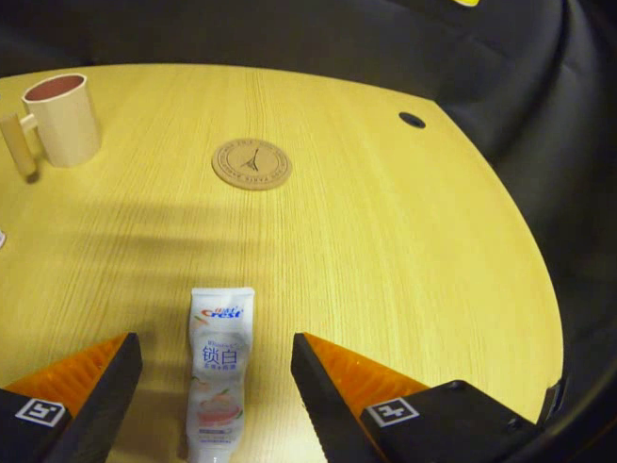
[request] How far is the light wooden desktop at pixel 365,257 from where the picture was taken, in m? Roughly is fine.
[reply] About 0.30 m.
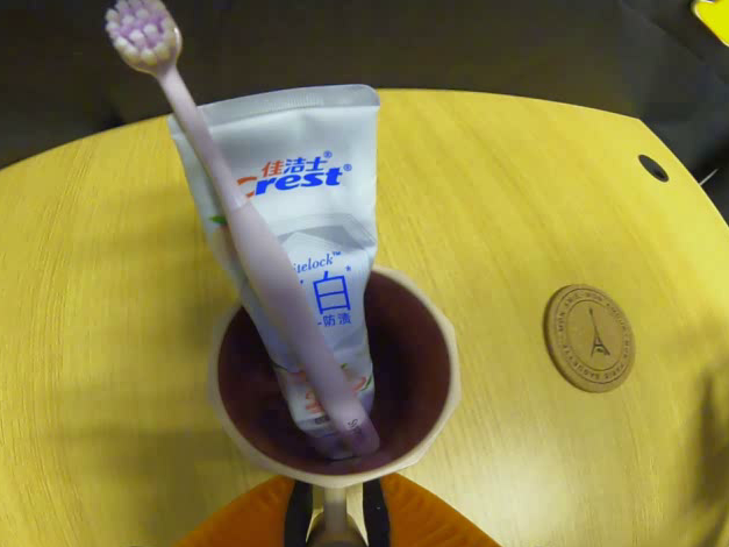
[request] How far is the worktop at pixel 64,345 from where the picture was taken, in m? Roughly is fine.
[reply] About 0.18 m.
